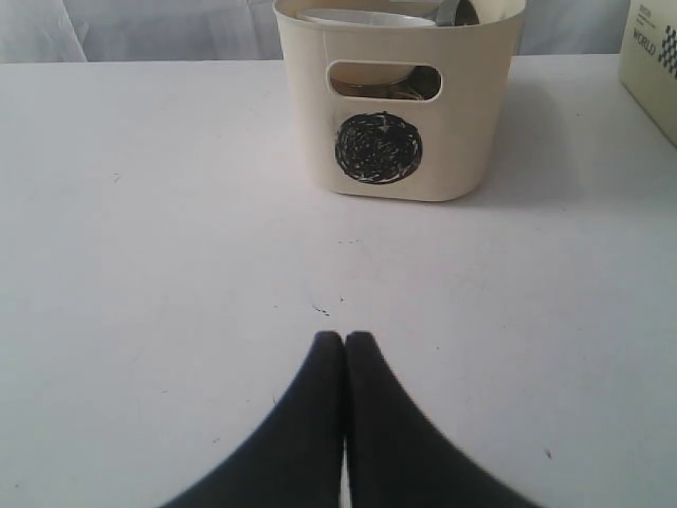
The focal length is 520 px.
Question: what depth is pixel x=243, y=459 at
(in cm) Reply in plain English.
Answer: It's about 6.9 cm away.

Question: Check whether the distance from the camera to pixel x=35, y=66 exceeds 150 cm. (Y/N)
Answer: N

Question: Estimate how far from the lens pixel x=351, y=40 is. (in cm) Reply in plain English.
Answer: Looks like 33.7 cm.

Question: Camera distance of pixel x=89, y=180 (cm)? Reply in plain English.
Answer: It's about 47.4 cm away.

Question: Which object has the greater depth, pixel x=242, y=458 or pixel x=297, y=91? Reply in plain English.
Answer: Pixel x=297, y=91 is the farther one.

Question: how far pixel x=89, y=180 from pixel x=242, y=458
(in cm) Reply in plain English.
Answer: roughly 46.2 cm

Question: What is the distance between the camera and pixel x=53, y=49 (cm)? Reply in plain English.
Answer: Its depth is about 77.3 cm.

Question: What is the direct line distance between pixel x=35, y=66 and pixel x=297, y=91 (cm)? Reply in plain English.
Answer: It comes to 51.8 cm.

